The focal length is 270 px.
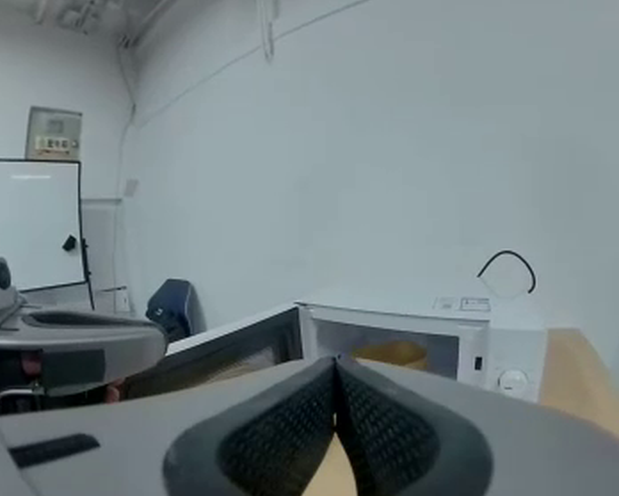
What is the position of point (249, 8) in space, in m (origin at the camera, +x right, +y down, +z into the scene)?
(-0.372, -1.315, 1.159)

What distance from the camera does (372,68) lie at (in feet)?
2.863

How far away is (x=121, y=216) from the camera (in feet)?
6.603

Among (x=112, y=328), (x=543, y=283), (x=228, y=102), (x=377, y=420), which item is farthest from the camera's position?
(x=228, y=102)

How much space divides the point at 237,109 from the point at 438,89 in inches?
38.38

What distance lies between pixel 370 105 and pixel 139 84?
213.0 cm

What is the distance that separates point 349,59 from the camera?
0.916 m

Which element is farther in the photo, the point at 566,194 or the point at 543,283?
the point at 543,283

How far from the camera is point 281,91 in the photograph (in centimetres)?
110.5

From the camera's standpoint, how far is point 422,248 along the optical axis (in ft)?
2.871

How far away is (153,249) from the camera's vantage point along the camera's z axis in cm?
186.5

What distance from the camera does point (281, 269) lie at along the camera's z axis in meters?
1.223

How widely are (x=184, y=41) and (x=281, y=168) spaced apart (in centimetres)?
136.1

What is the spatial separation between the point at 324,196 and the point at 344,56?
0.592 metres

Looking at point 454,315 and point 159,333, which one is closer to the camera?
point 159,333

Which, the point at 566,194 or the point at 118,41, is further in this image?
the point at 118,41

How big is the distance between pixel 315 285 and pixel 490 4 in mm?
1290

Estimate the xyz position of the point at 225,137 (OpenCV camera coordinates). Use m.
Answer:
(-0.456, -0.572, 1.332)

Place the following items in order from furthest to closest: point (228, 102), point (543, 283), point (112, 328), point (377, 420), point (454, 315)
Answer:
point (228, 102), point (543, 283), point (454, 315), point (112, 328), point (377, 420)

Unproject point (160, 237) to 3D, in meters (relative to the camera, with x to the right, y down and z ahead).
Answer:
(-1.036, -0.060, 1.786)

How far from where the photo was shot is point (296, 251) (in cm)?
116.7

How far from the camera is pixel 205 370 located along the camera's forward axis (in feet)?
1.223

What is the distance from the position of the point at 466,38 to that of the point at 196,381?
46.86 inches
